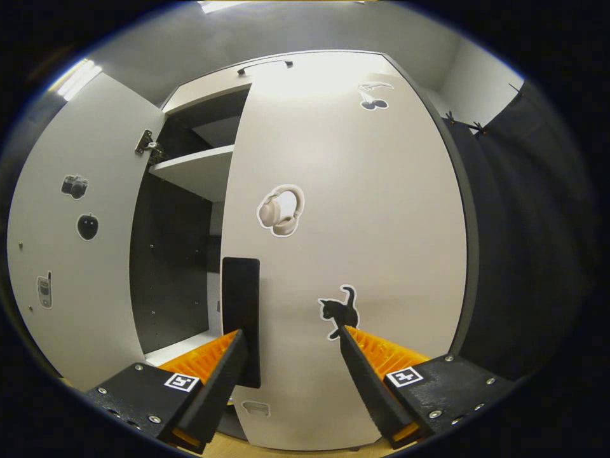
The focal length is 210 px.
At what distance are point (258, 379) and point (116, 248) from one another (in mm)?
326

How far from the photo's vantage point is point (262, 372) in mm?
164

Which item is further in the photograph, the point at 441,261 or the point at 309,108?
the point at 309,108

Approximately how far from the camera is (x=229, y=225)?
0.199 metres

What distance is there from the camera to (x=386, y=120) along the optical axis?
206 millimetres

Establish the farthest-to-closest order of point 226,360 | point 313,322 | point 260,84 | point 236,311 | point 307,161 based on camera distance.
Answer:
point 260,84 > point 307,161 > point 313,322 > point 236,311 > point 226,360

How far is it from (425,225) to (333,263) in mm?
100

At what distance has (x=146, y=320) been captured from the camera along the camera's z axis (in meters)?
0.289

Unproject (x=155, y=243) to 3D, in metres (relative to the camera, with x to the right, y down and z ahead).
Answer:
(-0.321, 0.033, 0.354)

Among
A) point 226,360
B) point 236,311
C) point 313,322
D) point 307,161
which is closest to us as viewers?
point 226,360

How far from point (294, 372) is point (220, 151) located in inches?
14.59

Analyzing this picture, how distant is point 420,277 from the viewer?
6.53 inches

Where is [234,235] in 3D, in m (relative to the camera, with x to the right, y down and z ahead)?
(-0.071, 0.007, 0.196)

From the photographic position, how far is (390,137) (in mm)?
200

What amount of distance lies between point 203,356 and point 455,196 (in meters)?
0.273

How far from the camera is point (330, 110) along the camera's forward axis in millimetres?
220

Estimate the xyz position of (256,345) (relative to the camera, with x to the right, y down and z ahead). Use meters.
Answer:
(-0.038, 0.110, 0.140)

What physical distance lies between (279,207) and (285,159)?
62mm

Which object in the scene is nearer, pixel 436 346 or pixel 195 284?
pixel 436 346

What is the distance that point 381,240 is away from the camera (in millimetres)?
178

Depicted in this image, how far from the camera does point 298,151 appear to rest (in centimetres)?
21.0

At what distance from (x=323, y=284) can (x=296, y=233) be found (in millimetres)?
58
